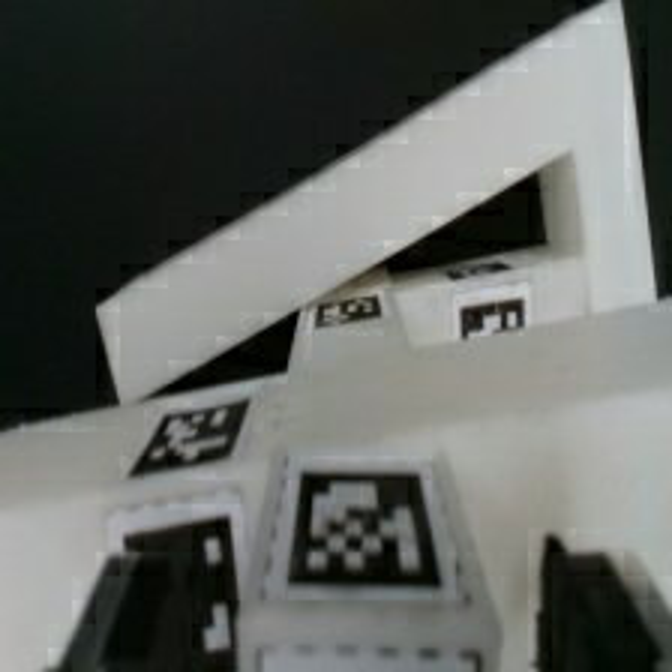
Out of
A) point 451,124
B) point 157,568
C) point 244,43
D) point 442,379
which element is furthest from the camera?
point 244,43

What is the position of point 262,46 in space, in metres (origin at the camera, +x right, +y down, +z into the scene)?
(-0.028, -0.056, 0.167)

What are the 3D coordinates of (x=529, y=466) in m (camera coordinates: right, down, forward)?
(0.033, 0.013, 0.083)

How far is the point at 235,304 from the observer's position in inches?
6.01

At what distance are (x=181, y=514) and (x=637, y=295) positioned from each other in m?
0.139

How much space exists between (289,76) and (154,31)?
4.8cm

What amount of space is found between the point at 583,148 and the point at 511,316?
0.035 metres

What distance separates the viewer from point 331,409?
0.095 m

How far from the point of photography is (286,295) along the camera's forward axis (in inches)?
6.03

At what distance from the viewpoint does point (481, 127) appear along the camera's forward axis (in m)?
0.147

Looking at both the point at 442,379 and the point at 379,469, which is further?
the point at 442,379

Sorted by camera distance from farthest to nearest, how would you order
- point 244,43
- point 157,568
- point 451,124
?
point 244,43
point 451,124
point 157,568

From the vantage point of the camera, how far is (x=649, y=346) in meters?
0.093

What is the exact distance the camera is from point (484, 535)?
3.30 inches

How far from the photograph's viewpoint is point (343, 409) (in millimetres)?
94

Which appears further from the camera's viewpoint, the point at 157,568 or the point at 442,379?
the point at 442,379

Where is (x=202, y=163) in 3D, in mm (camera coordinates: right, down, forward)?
(-50, -34, 173)

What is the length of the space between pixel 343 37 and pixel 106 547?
12.1 centimetres

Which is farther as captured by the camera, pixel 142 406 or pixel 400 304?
pixel 400 304

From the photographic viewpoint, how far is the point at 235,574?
8.8cm

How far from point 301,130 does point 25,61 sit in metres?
0.099

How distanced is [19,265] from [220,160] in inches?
3.15

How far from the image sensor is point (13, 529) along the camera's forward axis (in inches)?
3.43
